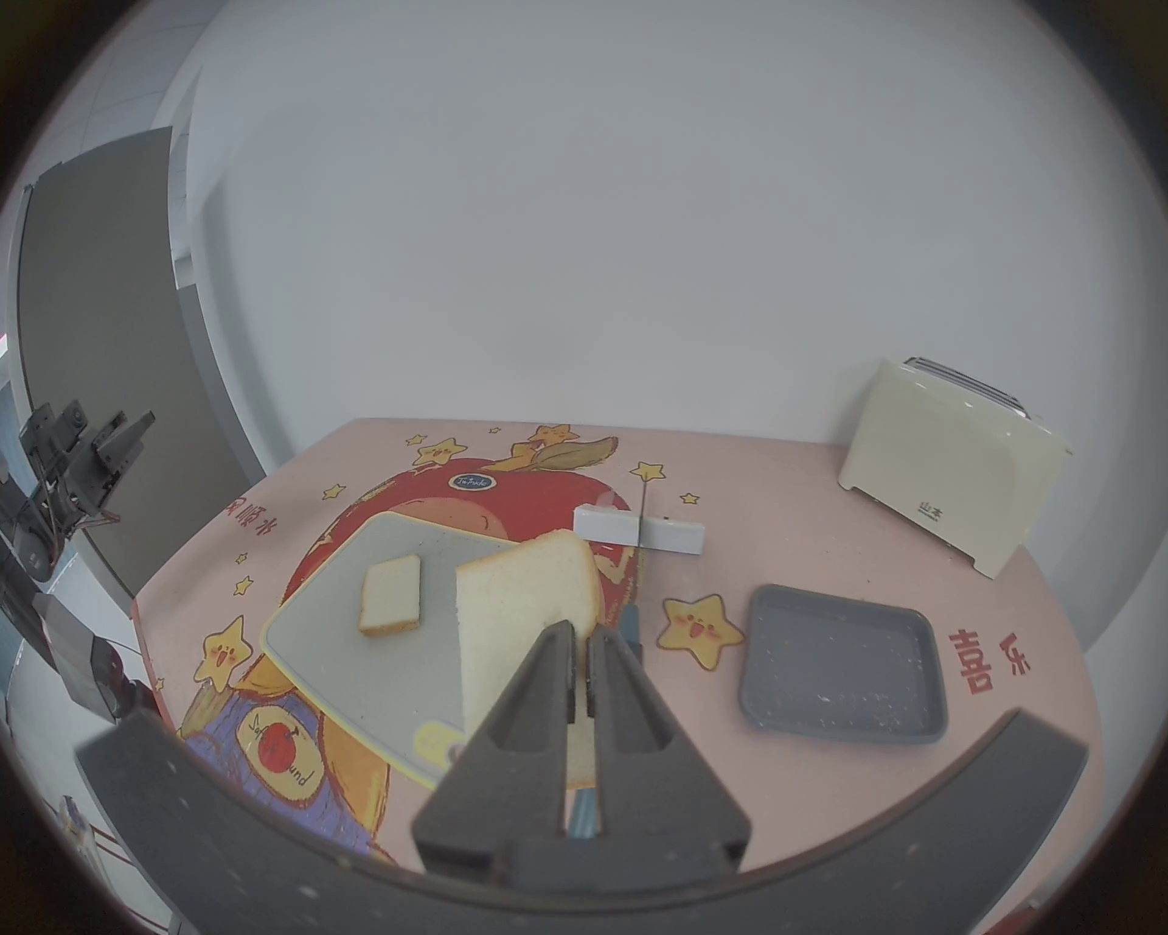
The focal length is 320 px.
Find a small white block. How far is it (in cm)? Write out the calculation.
Location: (598, 524)
Endpoints: (574, 521), (638, 528)
Size in the image = sqrt((638 - 574)**2 + (528 - 521)**2) = 64 px
Real size ~ 5.8 cm
Distance = focal length * real size / size in the image = 320 * 5.8 / 64 = 29.0 cm
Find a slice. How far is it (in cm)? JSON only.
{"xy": [391, 592], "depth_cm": 22.8}
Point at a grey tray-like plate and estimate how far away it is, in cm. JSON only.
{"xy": [833, 667], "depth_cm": 15.6}
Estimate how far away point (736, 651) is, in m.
0.185
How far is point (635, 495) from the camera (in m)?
0.340
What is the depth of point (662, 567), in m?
0.255
